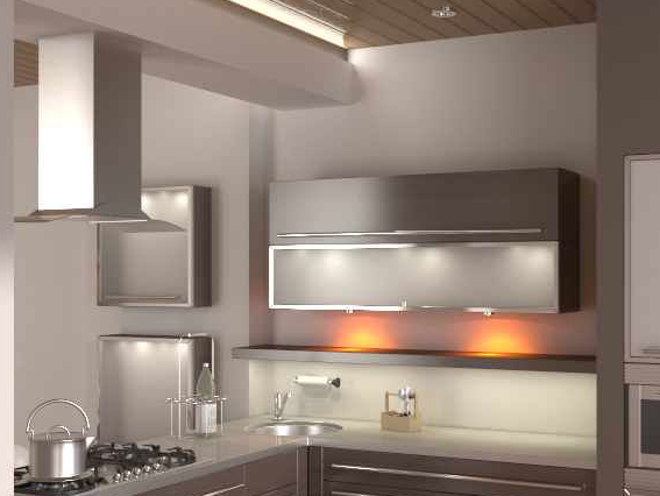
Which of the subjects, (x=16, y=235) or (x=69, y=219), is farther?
(x=16, y=235)

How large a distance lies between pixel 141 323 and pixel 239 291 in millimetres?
633

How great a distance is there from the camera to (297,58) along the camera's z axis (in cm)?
457

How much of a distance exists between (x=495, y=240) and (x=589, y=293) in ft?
1.64

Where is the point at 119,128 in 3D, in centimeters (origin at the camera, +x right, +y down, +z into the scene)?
(-73, -42, 366)

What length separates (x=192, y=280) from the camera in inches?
200

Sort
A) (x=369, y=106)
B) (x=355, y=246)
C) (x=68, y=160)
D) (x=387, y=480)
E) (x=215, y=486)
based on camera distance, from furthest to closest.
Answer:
1. (x=369, y=106)
2. (x=355, y=246)
3. (x=387, y=480)
4. (x=215, y=486)
5. (x=68, y=160)

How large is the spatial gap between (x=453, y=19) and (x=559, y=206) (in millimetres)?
934

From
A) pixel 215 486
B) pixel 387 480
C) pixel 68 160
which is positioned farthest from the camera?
pixel 387 480

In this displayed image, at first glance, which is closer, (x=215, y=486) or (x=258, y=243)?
(x=215, y=486)

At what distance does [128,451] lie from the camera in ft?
13.3

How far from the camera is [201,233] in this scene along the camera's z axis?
5.16 meters

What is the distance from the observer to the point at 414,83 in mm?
4861

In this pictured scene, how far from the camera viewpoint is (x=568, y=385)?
4461 mm

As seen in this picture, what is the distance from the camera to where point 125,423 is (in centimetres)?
526

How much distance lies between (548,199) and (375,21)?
1.08 m

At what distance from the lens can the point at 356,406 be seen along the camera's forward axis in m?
4.97

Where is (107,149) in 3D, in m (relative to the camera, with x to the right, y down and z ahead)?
(-0.76, -0.34, 3.60)

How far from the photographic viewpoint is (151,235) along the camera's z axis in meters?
5.21

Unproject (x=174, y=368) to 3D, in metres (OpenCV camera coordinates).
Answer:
(-0.77, 0.60, 5.12)

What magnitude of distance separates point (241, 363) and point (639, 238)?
2177mm

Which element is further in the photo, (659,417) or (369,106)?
(369,106)

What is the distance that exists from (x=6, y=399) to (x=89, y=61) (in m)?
1.19
